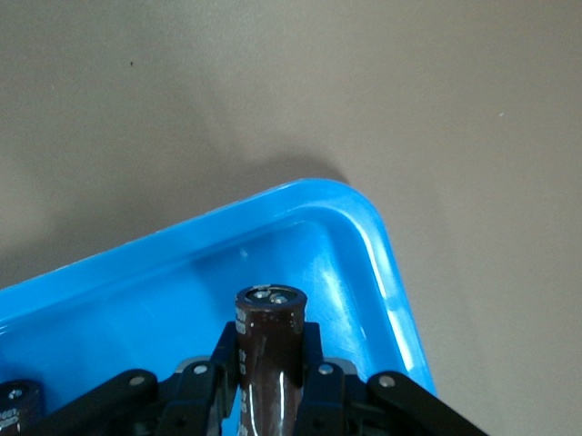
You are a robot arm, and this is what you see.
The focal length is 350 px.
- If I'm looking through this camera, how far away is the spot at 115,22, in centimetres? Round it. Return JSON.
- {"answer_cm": 17}
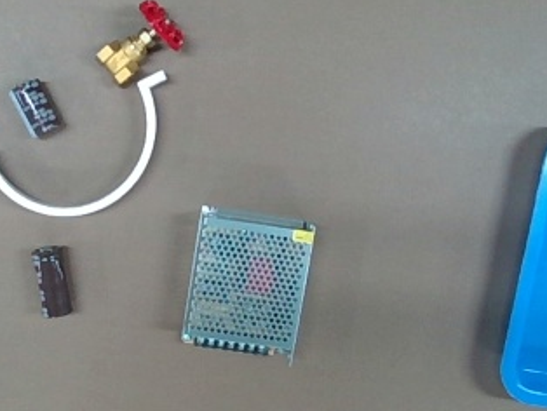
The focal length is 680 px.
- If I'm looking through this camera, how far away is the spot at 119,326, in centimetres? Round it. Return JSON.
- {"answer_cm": 63}
